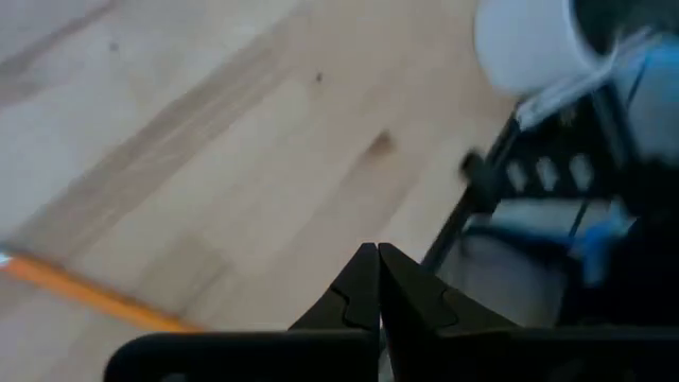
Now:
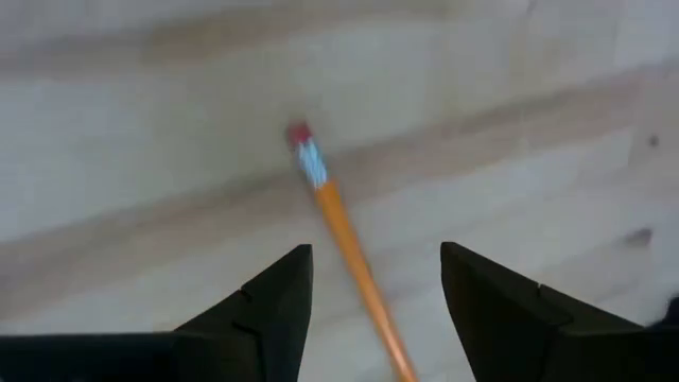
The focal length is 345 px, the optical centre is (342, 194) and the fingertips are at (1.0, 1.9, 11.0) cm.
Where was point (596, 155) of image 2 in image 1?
[279, 109]
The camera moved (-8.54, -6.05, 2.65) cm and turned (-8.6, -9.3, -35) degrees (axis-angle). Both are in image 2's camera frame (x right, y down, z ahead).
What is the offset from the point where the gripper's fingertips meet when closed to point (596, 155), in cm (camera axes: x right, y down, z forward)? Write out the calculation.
In image 1: (279, 109)
Lens distortion: small
Corrected for the turn = (279, 109) rotated by (8.6, 9.3, 35) degrees = (409, 50)
Disparity in x = 409 - 596 = -187 px
Pixels from centre = 409 - 342 = 67 px
Depth = (focal length · move right - pixels from centre · move ahead) / disparity = (345 · (-8.54) - 67 · 2.65) / (-187) = (-2946.3 - 177.55) / (-187) = -3123.85 / (-187) = 16.7 cm
Right of the camera ≈ 12.5 cm
Down from the camera ≈ -1.9 cm
Offset = (right, down, depth) - fingertips = (12.5, -1.9, 16.7) - (1.0, 1.9, 11.0) = (11.5, -3.8, 5.7) cm
Between the fingers? no
